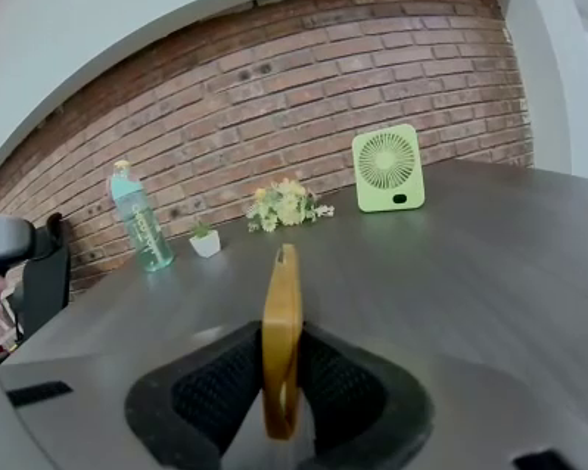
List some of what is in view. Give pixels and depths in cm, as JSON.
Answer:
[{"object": "calculator", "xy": [282, 330], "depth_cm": 9.4}]

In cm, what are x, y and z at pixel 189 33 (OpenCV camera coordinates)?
(-34.2, -65.4, 51.8)

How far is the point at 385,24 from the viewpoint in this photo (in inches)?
20.44

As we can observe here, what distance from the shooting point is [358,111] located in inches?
24.63

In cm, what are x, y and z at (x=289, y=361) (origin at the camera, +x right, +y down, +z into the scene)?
(-0.2, 5.8, 9.5)

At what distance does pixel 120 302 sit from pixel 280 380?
0.44 meters

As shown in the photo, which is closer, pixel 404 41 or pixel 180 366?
pixel 180 366

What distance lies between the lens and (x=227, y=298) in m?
0.30

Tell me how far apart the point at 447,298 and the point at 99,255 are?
1.16 meters

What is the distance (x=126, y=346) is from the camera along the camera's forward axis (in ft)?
0.78

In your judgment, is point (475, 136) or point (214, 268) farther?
point (475, 136)

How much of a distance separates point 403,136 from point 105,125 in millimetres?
957

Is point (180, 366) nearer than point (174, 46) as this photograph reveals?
Yes

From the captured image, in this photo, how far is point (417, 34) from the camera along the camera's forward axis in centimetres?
52.7

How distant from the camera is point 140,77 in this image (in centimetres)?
56.0

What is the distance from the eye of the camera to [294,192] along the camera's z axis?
1.622 feet

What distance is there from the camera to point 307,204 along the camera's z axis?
1.599ft

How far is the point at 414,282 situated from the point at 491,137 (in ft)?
2.87
